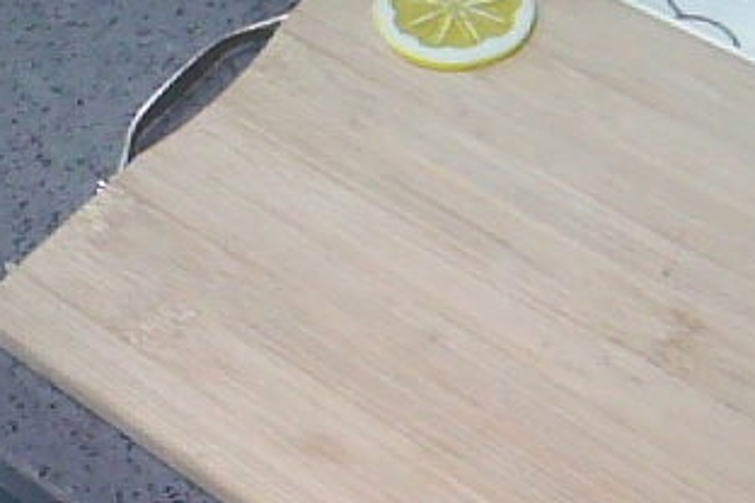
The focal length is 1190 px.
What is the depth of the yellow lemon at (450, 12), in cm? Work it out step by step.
Real size ≈ 5.8 cm
Endpoints: (373, 12), (533, 12)
Size in pixels = 533 − 373 = 160 px
Depth = focal length × real size ÷ size in pixels = 1190 × 5.8 ÷ 160 = 43.1 cm
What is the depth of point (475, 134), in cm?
41.0
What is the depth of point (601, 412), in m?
0.356
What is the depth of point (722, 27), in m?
0.451
